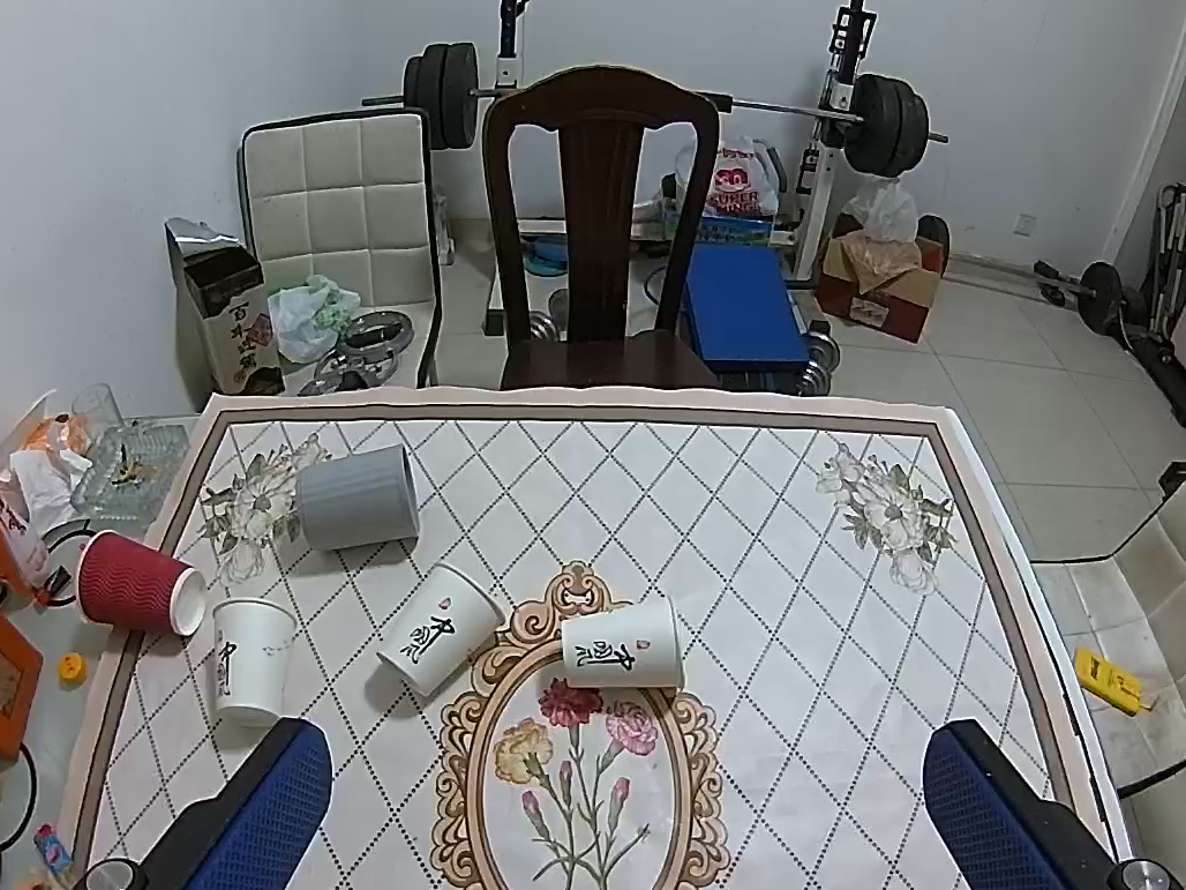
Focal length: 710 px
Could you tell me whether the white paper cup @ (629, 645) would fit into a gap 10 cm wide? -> Yes
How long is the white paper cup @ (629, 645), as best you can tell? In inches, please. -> 3.5 in
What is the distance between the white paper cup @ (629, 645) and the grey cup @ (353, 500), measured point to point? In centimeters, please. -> 26.9 cm
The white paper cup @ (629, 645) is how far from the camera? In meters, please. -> 0.528 m
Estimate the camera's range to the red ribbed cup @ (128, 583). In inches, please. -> 20.1 in
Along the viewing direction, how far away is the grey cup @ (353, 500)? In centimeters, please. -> 58.6 cm
